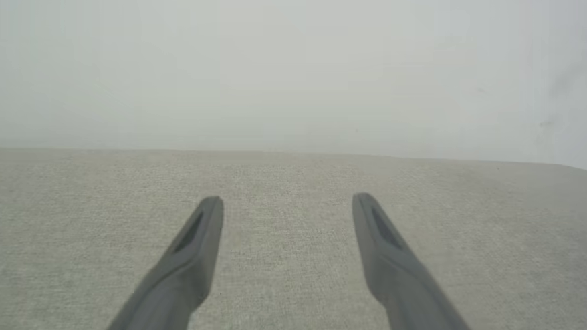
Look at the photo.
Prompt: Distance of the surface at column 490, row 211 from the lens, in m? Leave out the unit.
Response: 0.345

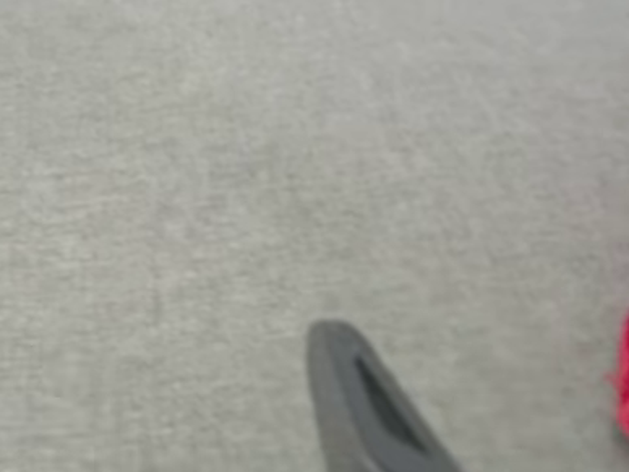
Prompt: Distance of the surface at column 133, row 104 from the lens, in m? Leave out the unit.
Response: 0.236

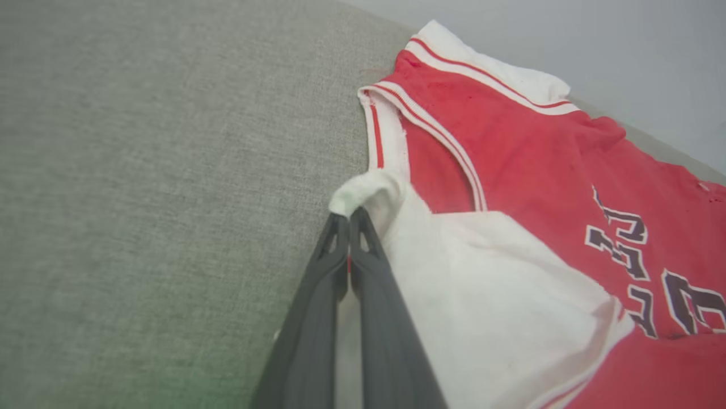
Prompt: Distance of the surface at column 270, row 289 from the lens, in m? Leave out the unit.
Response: 0.105

